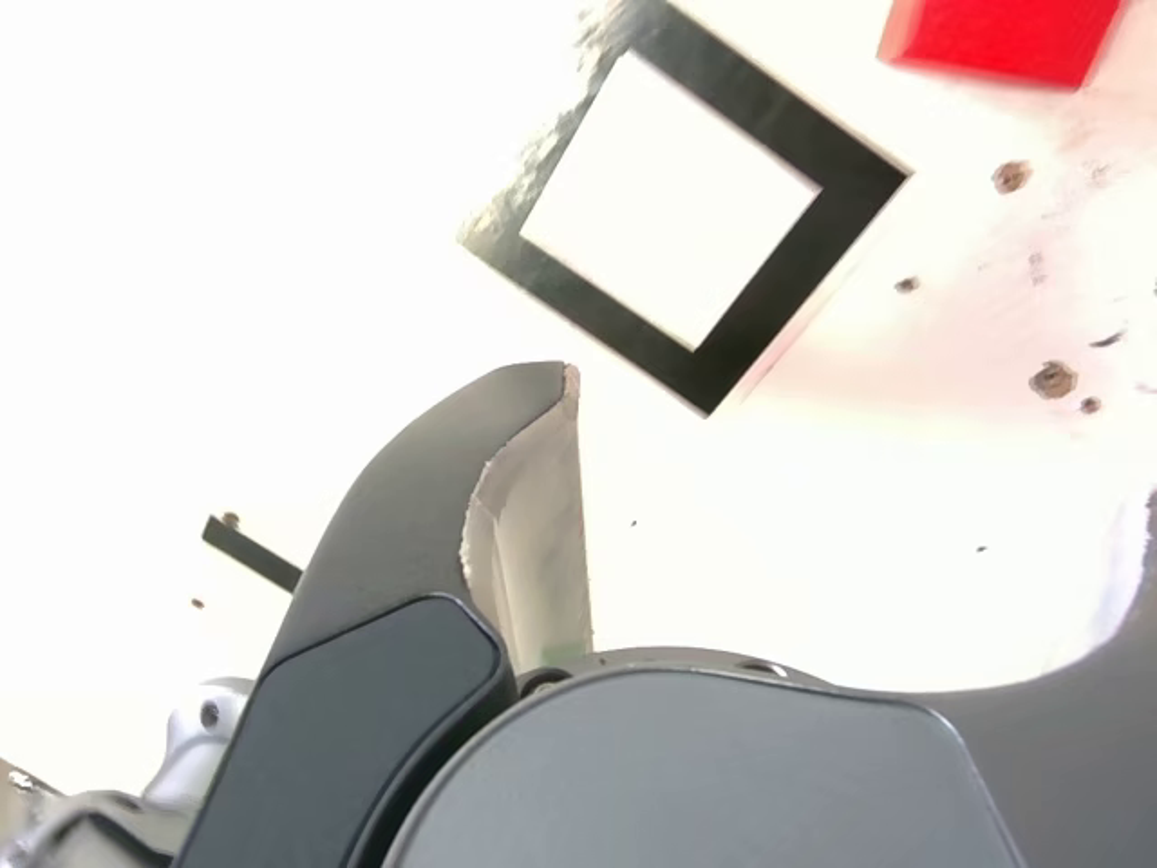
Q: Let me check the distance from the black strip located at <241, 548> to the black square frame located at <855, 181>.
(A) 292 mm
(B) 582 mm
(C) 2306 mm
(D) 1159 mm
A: A
